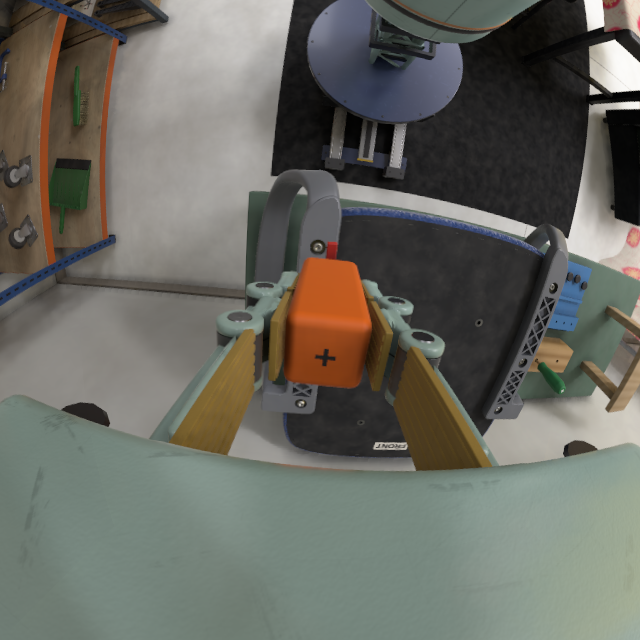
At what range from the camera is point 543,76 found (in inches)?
30.96

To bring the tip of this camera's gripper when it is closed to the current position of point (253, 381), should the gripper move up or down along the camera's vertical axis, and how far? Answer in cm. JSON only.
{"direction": "down", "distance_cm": 3.4}

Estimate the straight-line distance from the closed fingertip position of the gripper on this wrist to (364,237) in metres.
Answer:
0.206

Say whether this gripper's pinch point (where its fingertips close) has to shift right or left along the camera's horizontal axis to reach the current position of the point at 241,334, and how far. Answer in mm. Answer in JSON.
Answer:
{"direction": "left", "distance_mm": 35}

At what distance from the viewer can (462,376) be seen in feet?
1.563

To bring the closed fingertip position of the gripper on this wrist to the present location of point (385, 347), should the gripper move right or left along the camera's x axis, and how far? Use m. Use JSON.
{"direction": "right", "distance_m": 0.025}

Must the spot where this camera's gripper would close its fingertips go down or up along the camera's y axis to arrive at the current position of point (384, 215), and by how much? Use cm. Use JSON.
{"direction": "up", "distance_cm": 12.3}

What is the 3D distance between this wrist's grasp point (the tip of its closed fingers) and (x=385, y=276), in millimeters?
220

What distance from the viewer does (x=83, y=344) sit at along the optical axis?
79.5 cm

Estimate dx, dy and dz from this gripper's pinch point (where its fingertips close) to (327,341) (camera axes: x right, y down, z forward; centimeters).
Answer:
(-0.1, 1.8, -5.6)

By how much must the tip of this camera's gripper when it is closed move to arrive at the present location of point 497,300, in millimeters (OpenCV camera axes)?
(266, -22, 211)

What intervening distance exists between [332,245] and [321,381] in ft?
0.399

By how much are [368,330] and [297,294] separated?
0.044m

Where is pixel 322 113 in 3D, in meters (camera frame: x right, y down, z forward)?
(0.009, -0.772, 0.959)

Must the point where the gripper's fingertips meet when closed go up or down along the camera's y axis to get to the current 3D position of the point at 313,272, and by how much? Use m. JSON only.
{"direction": "up", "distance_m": 0.023}

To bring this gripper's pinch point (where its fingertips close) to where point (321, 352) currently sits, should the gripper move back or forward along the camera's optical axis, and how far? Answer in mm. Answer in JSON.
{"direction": "back", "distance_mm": 53}

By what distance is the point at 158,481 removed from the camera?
25 millimetres

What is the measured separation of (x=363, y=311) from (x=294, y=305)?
0.113ft

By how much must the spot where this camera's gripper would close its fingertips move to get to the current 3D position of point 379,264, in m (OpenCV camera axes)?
(0.073, -0.065, 0.190)

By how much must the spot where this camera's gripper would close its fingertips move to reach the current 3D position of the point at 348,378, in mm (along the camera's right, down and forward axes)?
(10, 37, -47)
